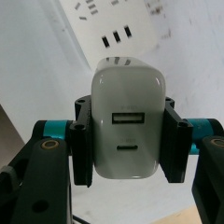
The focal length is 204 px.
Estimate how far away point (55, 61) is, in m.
0.264
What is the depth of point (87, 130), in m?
0.082
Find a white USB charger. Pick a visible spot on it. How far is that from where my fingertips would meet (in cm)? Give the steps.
Where the fingertips would meet: at (118, 123), depth ≈ 11.2 cm
White USB charger: at (128, 124), depth ≈ 9.3 cm
Forward = object depth - fingertip depth = 9.3 - 11.2 = -1.9 cm
Right of the fingertips ≈ 0.3 cm
Down from the fingertips ≈ -0.1 cm
Total distance = √(forward² + right² + down²) = √((-1.9)² + 0.3² + (-0.1)²) = 1.9 cm
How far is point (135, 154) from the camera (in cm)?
9.8
